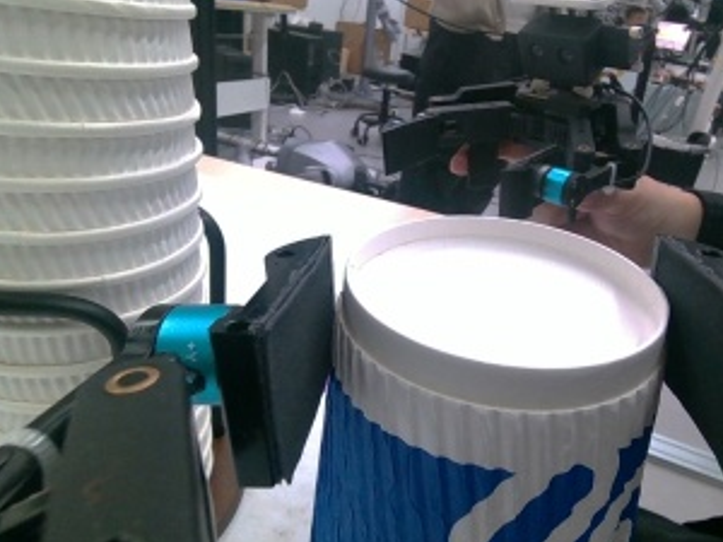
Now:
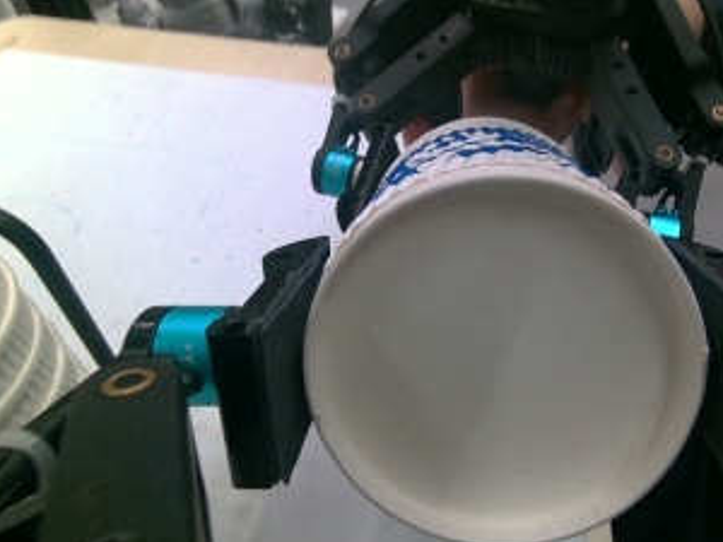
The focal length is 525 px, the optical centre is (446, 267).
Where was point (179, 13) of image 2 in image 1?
hidden
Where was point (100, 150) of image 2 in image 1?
hidden
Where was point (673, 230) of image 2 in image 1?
hidden
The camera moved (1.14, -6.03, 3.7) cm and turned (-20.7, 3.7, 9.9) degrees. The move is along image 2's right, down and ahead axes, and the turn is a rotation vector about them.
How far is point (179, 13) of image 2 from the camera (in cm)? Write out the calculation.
In image 1: hidden, so can't triangulate
Depth by eye: about 175.4 cm
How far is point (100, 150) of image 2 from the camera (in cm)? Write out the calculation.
In image 1: hidden, so can't triangulate
Depth by eye: about 38.2 cm
